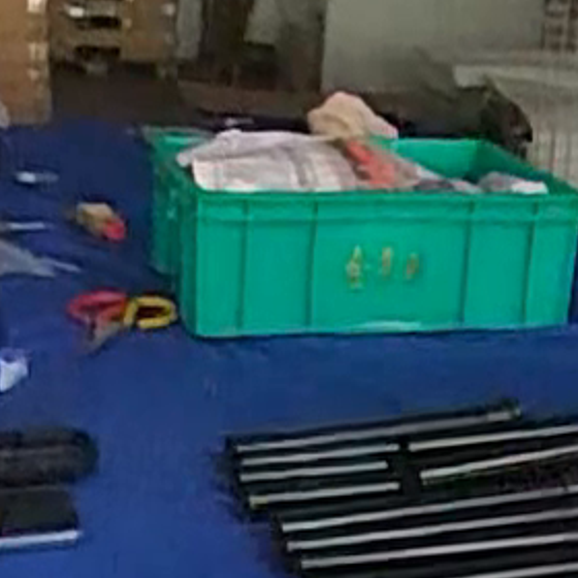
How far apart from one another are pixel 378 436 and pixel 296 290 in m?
0.310

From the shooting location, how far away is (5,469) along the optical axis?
984 millimetres

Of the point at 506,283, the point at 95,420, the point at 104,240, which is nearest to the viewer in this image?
the point at 95,420

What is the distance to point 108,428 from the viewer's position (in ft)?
3.497

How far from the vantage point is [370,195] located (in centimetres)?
131.8

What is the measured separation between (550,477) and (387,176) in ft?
1.716

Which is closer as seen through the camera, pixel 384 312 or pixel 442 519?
pixel 442 519

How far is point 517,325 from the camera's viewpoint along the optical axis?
142.0cm

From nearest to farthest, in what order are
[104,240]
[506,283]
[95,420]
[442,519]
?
[442,519] < [95,420] < [506,283] < [104,240]

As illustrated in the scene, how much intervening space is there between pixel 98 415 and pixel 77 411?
0.073 feet

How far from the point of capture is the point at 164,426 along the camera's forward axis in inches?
43.14

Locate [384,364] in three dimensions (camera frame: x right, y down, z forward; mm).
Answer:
(88, 69, 1281)

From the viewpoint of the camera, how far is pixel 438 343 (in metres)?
1.321

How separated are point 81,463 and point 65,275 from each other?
1.696 feet

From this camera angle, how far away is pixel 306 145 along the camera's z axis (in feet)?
4.721

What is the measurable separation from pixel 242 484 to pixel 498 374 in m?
0.367

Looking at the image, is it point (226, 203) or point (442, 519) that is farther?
point (226, 203)

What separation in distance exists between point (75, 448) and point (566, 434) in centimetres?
35.3

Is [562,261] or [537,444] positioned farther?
[562,261]

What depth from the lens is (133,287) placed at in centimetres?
142.7

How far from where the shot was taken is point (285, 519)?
0.929 metres

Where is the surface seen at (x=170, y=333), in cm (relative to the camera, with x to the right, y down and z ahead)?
(-11.0, 4.1, 131.3)

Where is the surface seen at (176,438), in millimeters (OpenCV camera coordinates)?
(-85, 114, 1076)
